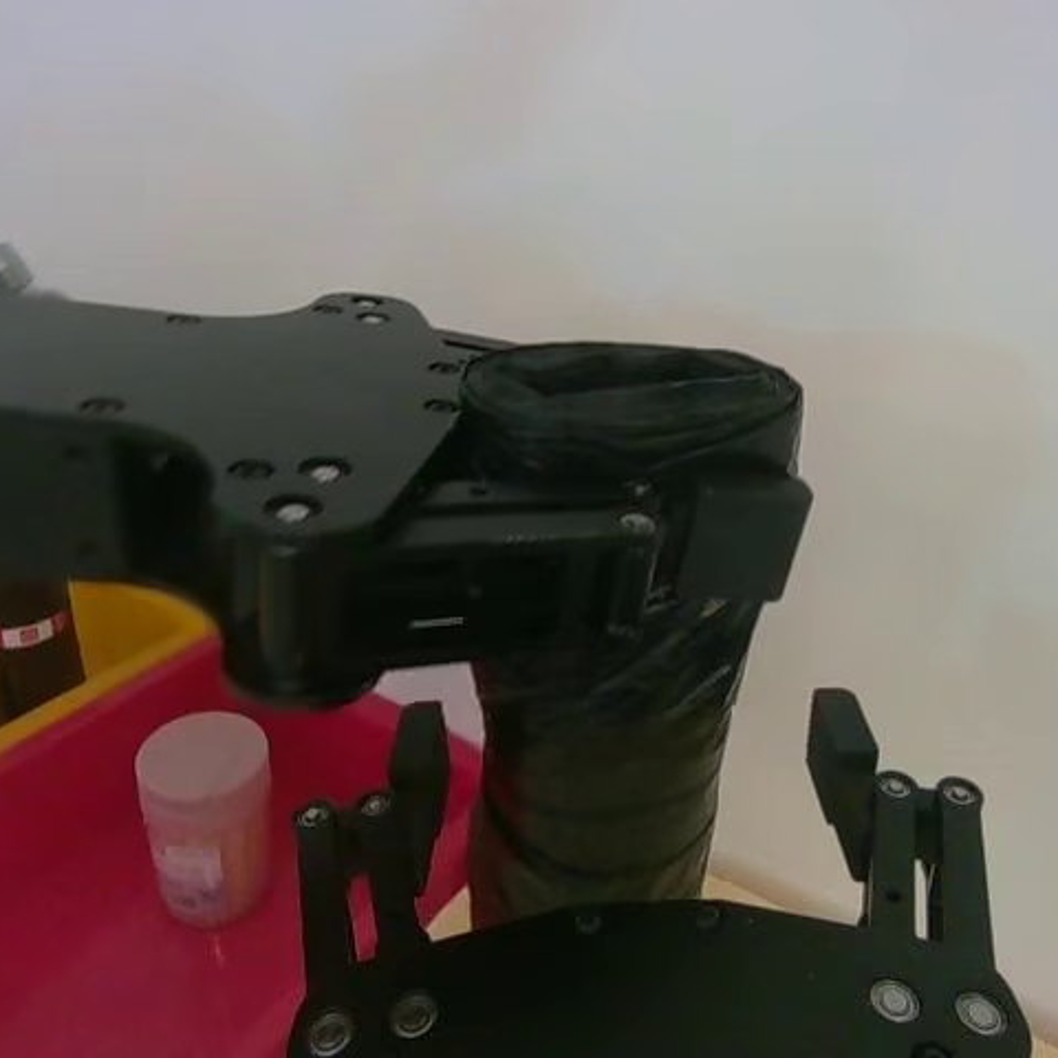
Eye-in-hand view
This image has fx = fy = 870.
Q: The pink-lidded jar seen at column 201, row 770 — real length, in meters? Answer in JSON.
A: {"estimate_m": 0.088}
